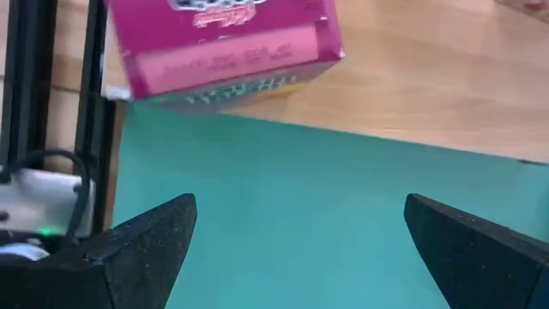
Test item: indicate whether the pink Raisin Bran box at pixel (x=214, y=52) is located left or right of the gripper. Left.
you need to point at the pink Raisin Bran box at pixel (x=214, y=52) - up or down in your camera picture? Up.
